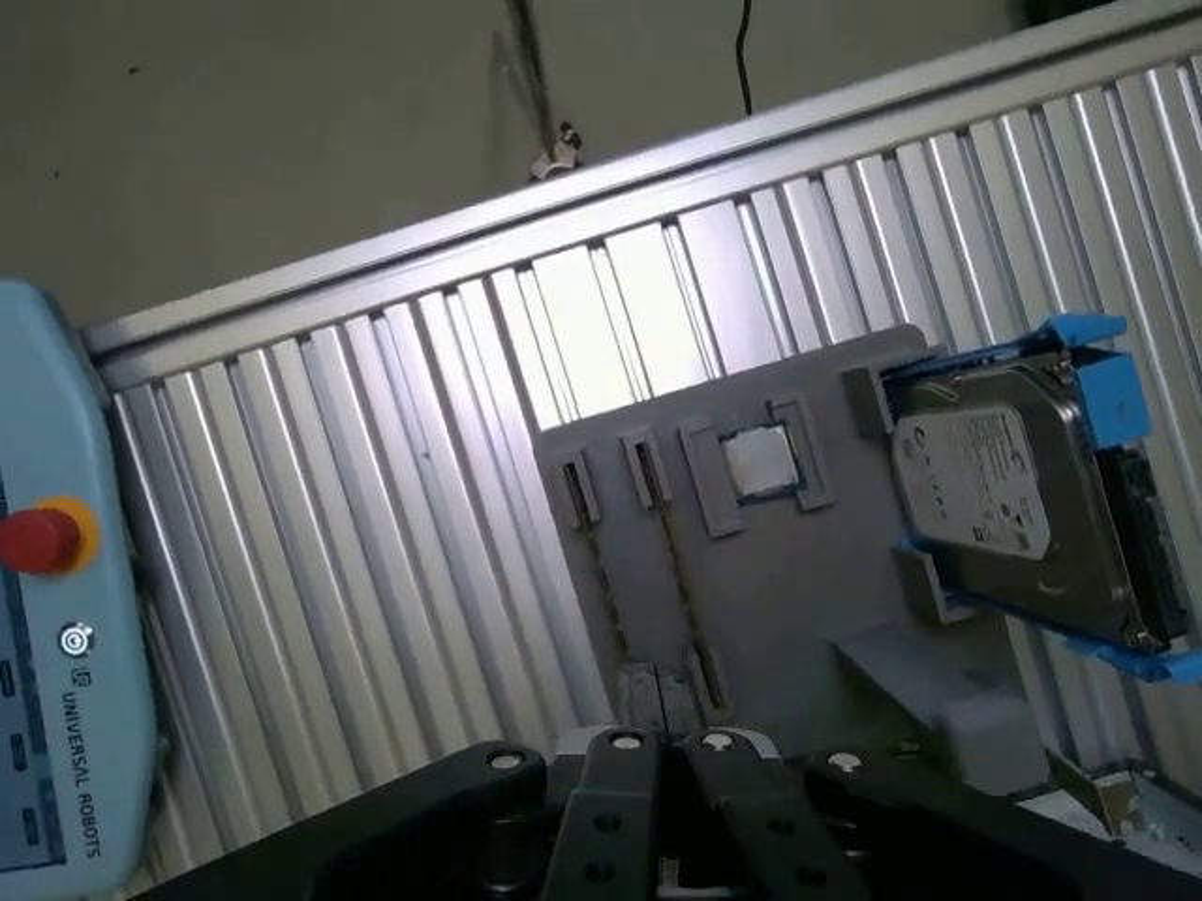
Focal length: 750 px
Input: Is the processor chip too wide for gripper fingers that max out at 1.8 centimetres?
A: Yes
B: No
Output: A: Yes
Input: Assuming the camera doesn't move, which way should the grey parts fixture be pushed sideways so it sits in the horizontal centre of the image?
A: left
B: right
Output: A: left
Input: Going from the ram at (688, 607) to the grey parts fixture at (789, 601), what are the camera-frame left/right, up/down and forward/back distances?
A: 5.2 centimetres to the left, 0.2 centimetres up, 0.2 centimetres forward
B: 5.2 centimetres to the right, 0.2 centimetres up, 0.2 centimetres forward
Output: B: 5.2 centimetres to the right, 0.2 centimetres up, 0.2 centimetres forward
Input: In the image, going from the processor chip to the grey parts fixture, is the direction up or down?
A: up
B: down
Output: B: down
